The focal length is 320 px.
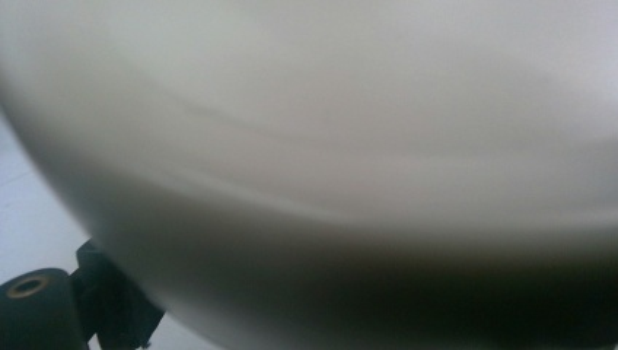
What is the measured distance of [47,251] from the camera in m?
0.18

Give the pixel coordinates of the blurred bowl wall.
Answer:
(328, 146)

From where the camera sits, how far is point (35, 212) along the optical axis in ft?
0.67

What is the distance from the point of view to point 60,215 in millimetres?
202

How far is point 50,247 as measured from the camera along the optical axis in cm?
18.6

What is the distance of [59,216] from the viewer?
0.20m
